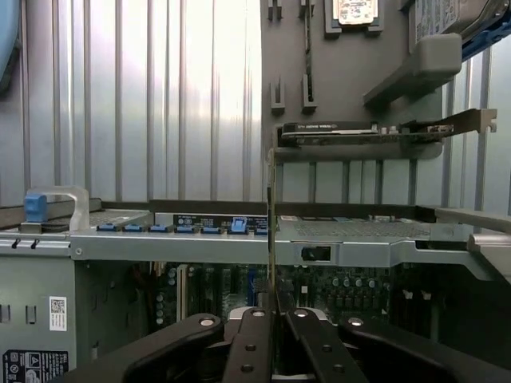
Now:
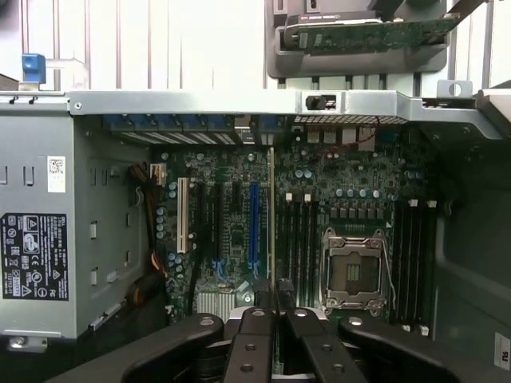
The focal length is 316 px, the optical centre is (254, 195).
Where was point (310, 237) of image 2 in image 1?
hidden
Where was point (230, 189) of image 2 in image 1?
[228, 276]
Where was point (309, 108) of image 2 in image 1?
[304, 259]
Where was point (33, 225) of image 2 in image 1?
[35, 361]
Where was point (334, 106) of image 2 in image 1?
[328, 257]
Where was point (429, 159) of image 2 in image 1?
hidden
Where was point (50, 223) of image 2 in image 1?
[52, 359]
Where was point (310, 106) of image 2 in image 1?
[305, 257]
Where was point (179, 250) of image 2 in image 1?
hidden
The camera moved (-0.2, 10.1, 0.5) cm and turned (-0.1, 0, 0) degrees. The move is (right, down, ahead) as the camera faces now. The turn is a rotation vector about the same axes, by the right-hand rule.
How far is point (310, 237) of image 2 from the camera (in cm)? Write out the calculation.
In image 1: hidden, so can't triangulate
Estimated depth ≈ 36.1 cm
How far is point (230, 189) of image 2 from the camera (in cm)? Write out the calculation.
In image 1: (228, 276)
Lens distortion: small
With the camera's turn undone = (228, 276) rotated by (0.1, 0, 0) degrees = (228, 275)
Shift in y = 275 - 189 = 86 px
Pixels from centre = 275 - 195 = 80 px
Depth = (focal length * move down - pixels from centre * move ahead) / shift = (316 * 10.1 - 80 * 0.5) / 86 = (3191.6 - 40) / 86 = 3151.6 / 86 = 36.6 cm
